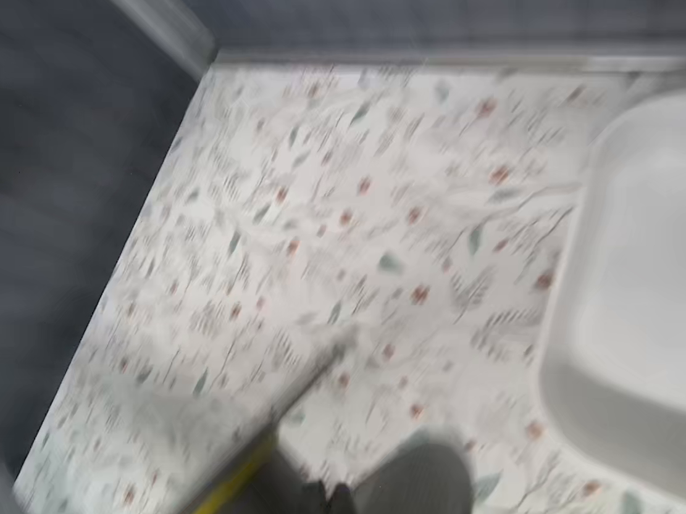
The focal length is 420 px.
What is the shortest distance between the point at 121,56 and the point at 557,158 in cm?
63.3

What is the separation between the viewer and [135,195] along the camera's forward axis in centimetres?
71.1

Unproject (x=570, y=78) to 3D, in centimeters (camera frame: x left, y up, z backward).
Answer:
(-21.1, 15.5, -39.9)

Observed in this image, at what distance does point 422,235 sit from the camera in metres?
0.422

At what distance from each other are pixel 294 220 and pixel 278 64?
0.835 feet

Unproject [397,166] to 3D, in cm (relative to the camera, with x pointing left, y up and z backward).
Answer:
(-5.9, 9.2, -46.3)

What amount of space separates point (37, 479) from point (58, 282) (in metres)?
0.280

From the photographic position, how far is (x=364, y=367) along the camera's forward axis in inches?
16.07

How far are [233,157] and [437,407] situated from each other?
43.0cm

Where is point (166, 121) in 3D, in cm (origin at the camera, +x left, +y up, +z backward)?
(31.1, 22.2, -72.5)

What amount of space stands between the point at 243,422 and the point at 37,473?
0.405 m

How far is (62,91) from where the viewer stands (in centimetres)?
59.2

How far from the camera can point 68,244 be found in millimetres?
644

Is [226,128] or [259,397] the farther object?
[226,128]

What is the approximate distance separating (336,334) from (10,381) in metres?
0.558

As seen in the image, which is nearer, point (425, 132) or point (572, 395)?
point (572, 395)

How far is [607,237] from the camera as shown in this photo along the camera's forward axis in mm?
340

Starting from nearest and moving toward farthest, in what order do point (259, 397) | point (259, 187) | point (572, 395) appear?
1. point (572, 395)
2. point (259, 397)
3. point (259, 187)

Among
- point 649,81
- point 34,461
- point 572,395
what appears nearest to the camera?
point 572,395

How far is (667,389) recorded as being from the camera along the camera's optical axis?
293 mm

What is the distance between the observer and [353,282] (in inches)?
17.49

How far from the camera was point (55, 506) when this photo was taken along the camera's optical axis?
0.562 m

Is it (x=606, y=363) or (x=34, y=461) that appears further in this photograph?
(x=34, y=461)
